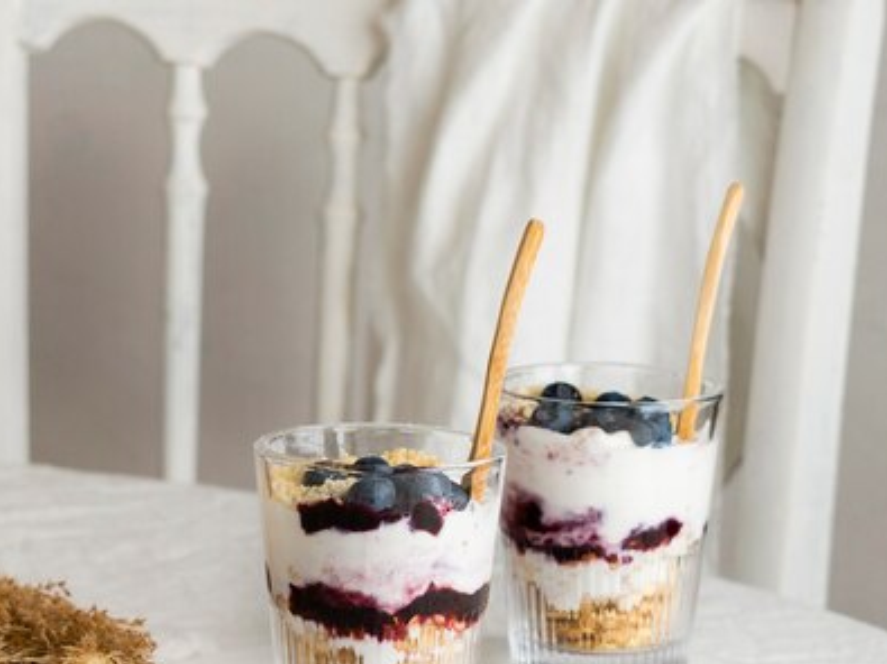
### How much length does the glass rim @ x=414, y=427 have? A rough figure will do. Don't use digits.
Nine centimetres

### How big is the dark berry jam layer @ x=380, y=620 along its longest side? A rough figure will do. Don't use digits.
Seven centimetres

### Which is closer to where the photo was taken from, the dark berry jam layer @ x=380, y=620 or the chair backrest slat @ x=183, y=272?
The dark berry jam layer

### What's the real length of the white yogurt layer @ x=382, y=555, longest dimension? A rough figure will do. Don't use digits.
Eight centimetres

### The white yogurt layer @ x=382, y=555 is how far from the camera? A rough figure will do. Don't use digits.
One hundred seven centimetres

